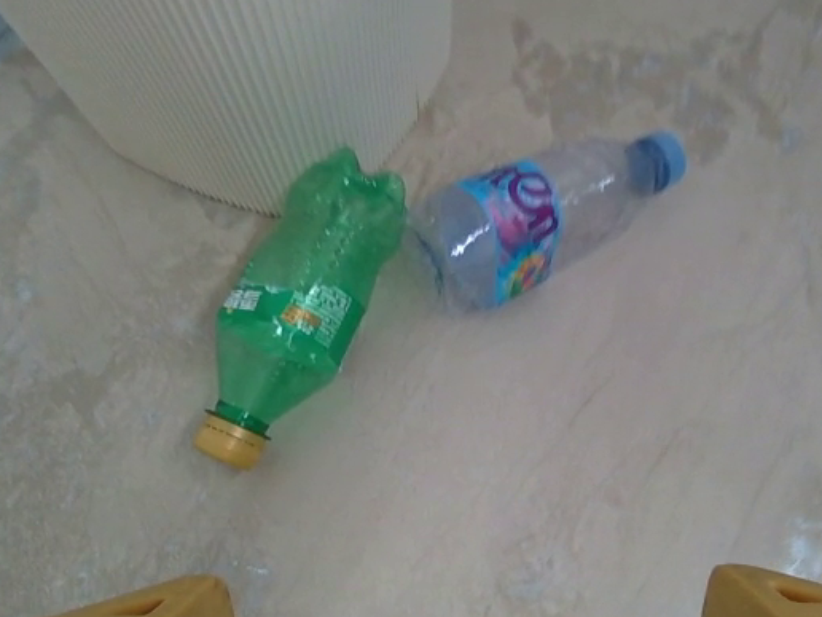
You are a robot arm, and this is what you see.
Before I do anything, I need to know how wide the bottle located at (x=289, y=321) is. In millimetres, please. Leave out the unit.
58
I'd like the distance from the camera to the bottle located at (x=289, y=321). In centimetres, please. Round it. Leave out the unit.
27
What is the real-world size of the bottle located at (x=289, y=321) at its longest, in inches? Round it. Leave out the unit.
6
